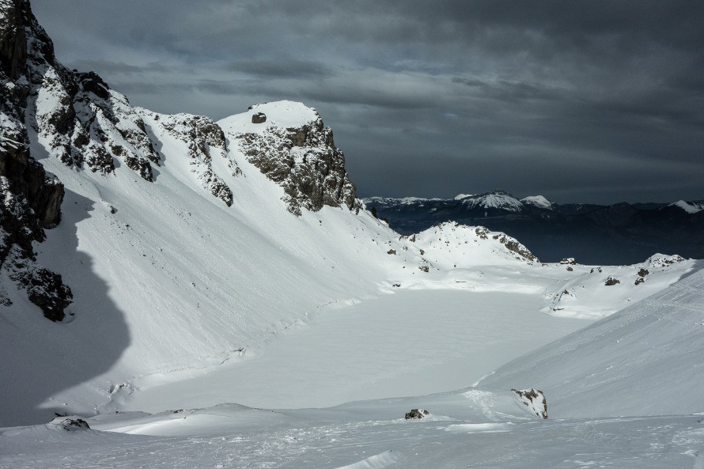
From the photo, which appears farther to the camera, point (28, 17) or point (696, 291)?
point (28, 17)

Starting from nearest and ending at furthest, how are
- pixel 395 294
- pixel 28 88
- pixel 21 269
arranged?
pixel 21 269 → pixel 28 88 → pixel 395 294

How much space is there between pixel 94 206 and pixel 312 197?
134 feet

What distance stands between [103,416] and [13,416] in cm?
434

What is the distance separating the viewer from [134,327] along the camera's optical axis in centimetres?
2847

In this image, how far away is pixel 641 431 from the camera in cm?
817

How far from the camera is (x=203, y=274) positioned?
38.7 meters

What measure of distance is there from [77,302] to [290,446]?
22.8 metres

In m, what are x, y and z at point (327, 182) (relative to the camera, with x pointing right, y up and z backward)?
(-4.08, 8.99, -78.61)

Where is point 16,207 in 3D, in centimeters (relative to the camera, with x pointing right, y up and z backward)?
(-1868, 151, -2630)

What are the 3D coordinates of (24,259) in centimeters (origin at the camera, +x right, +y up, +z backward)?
(-1776, -132, -2567)

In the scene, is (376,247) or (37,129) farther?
(376,247)

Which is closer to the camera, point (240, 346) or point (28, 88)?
point (240, 346)

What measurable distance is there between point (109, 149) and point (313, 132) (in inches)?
1531

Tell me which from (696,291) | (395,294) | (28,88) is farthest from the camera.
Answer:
(395,294)

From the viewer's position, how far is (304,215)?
70.3 meters

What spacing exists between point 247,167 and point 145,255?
126ft

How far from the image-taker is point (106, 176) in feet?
139

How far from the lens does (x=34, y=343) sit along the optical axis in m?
22.7

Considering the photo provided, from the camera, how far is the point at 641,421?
8.99 metres

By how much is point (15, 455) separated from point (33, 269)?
19.5 m

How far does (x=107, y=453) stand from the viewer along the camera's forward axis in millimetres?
9615

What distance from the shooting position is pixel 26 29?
128 feet
